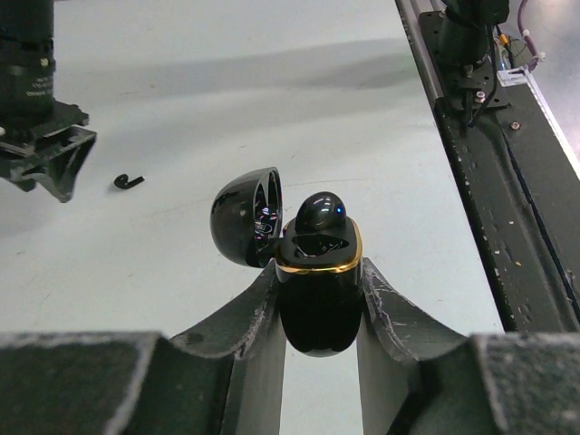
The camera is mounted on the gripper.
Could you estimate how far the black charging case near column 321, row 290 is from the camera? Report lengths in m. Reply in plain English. The black charging case near column 321, row 290 sits about 0.098 m away.
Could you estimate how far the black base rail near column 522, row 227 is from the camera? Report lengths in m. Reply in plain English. Depth: 0.367 m.
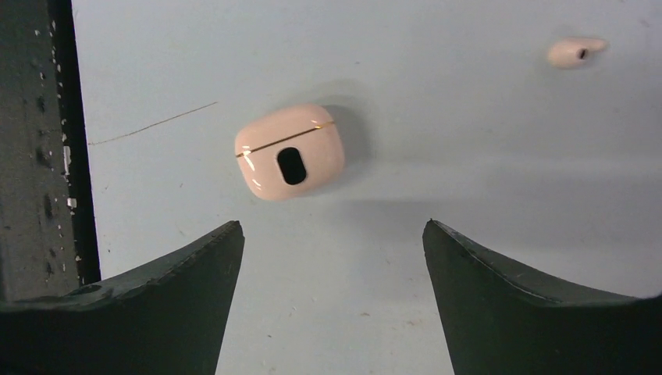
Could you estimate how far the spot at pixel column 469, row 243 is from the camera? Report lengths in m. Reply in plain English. The spot at pixel column 469, row 243 sits about 0.112 m away.
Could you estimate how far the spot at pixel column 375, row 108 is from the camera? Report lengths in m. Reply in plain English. Depth: 0.186 m.
